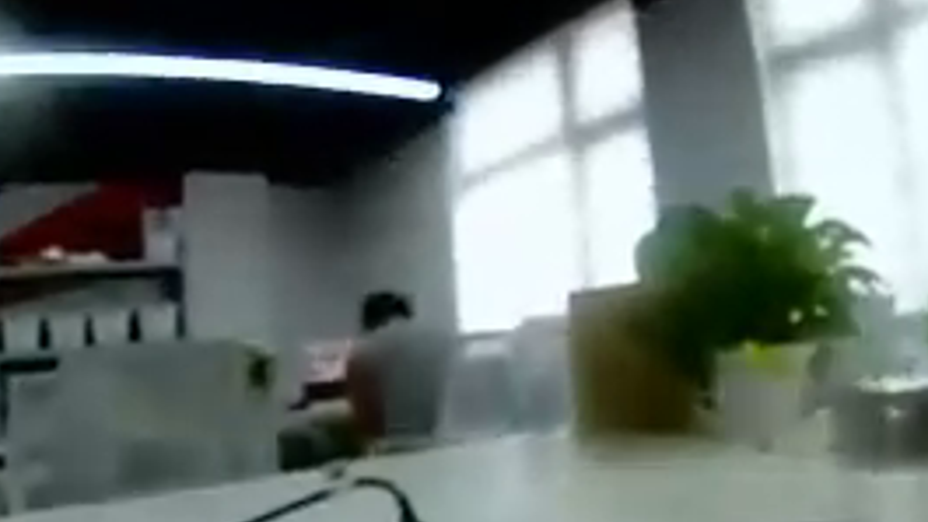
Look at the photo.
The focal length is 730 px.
The estimated width of the potted plant is 31 cm.
The z-distance from the camera to the potted plant is 102 cm.
